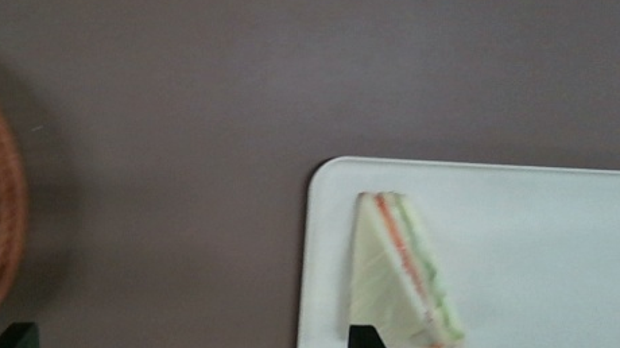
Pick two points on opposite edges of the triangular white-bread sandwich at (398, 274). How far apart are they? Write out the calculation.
Real size: about 8.2 cm
Edge pixels: (352, 293), (434, 261)
Size in pixels = sqrt((434 - 352)^2 + (293 - 261)^2) = 88 px
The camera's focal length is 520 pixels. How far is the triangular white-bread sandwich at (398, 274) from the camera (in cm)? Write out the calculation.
Depth = focal length * real size / size in pixels = 520 * 8.2 / 88 = 48.5 cm
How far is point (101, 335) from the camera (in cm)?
48.7
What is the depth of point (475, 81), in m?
0.49
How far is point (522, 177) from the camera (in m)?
0.51
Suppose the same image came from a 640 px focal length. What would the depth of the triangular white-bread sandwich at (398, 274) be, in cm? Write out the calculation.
Depth = focal length * real size / size in pixels = 640 * 8.2 / 88 = 59.6 cm
